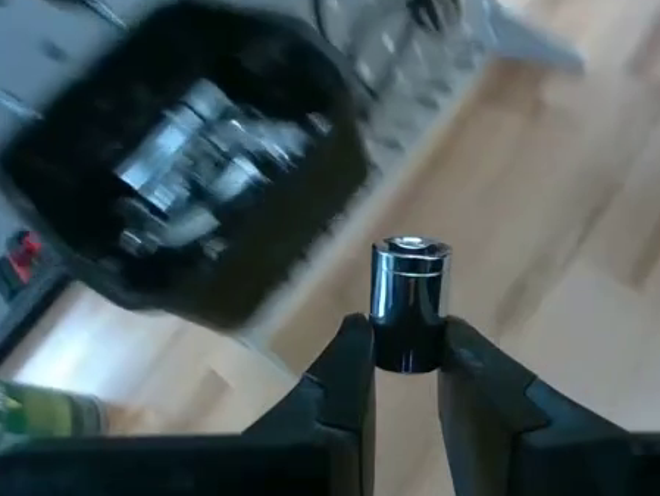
distance from camera to the small shiny silver socket at pixel (410,299): 9.0 cm
distance camera to the small black bin at pixel (184,167): 20.2 cm
the spot at (562,52) depth from viewpoint: 37.3 cm
depth excess of the spot at (80,287) over the spot at (623,8): 8.3 cm
the spot at (72,36) z-depth: 19.3 cm
the spot at (197,66) camera depth: 20.7 cm
the spot at (47,89) observed depth: 19.2 cm
